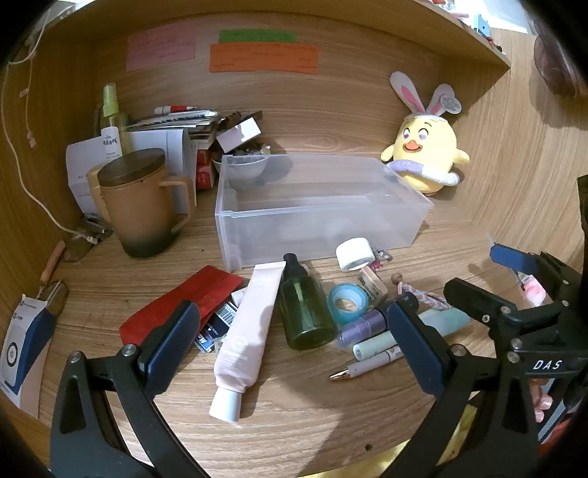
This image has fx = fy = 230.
**Does the brown mug miss out on being the less distant of it and the yellow plush chick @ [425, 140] from the lens?**
No.

**If a strip of tape covers one side edge of the picture far enough to hide the brown mug but not the yellow plush chick, which edge is it on: right or left?**
Left.

**Which sits closer to the frame's right border: the yellow plush chick or the green bottle @ [309, 325]?**
The yellow plush chick.

**Hit the brown mug from its left side, as seen in the image: would it move toward the picture's middle?**
Yes.

**If this scene were split into depth-ordered layers for compositing, would the layer for the yellow plush chick sit below the layer for the green bottle @ [309, 325]?**
Yes.

